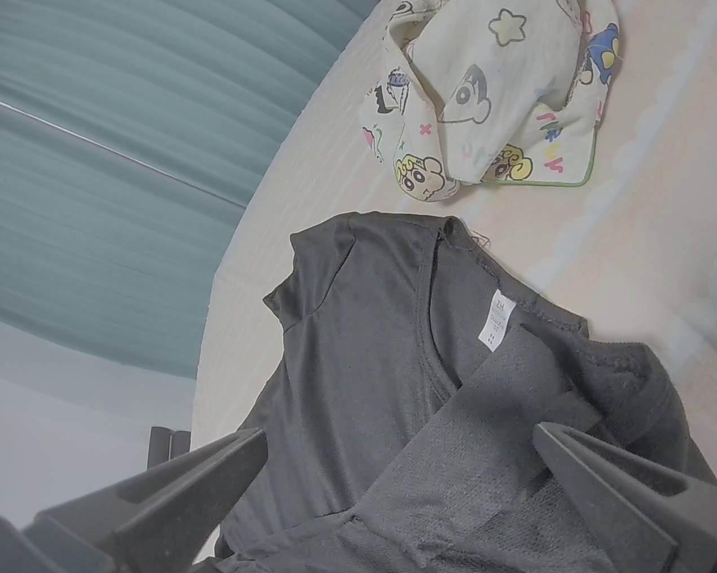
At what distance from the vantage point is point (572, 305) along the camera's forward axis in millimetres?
122

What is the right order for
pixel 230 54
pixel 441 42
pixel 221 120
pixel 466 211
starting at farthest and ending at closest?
pixel 221 120 → pixel 230 54 → pixel 466 211 → pixel 441 42

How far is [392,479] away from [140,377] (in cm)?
279.0

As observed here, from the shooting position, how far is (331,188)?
1.433 ft

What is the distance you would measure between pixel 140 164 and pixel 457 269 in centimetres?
178.8

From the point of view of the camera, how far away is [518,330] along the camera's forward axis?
0.127 metres

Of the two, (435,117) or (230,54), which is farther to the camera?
(230,54)

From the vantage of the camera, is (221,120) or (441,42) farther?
(221,120)

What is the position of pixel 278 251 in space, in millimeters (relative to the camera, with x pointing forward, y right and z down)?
(554, -153, -67)

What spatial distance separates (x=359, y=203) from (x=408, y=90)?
18.5cm

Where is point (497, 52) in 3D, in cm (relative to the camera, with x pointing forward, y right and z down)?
(12.1, 7.2, -12.8)

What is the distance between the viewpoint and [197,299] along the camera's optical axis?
194.8 cm

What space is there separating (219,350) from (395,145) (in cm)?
74.9

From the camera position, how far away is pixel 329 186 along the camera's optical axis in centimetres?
44.7

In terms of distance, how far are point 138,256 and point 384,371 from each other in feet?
6.590

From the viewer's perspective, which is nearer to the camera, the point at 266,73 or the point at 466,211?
the point at 466,211

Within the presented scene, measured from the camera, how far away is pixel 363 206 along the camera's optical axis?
33.1 cm

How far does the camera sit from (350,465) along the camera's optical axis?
0.674ft

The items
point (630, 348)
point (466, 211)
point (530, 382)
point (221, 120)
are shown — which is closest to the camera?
point (630, 348)

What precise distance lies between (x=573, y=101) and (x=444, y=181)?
0.312 feet

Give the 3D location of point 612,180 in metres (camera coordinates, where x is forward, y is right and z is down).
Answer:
(0.118, 0.136, -0.058)

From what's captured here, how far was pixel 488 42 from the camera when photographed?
121mm

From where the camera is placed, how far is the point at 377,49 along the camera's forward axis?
559 millimetres
